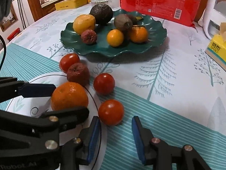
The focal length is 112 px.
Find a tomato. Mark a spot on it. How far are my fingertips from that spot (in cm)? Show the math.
Where the fingertips would meet: at (116, 121), depth ≈ 12.9 cm
Tomato: at (111, 112), depth ≈ 11.2 cm
Forward = object depth - fingertip depth = 11.2 - 12.9 = -1.7 cm
Right of the fingertips ≈ -0.5 cm
Down from the fingertips ≈ -1.4 cm
Total distance = √(forward² + right² + down²) = √((-1.7)² + (-0.5)² + (-1.4)²) = 2.3 cm
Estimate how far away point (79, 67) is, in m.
0.14
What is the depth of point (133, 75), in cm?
16.7
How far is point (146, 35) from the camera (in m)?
0.19
